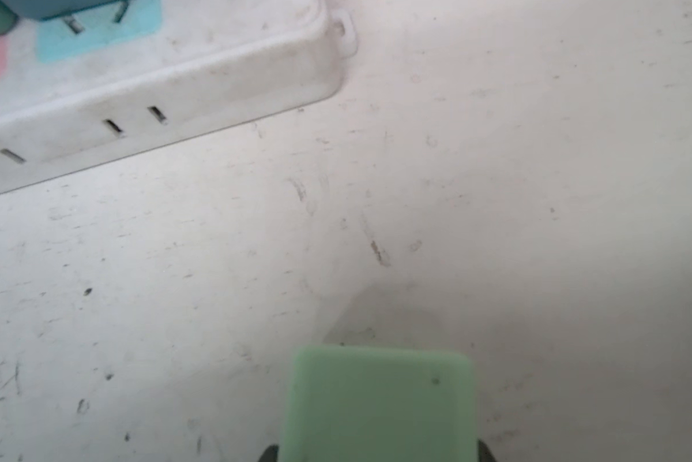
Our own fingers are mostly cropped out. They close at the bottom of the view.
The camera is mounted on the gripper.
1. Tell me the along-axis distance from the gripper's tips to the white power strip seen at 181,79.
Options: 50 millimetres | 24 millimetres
50 millimetres
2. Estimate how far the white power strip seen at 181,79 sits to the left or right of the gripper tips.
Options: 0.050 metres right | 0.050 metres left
0.050 metres left
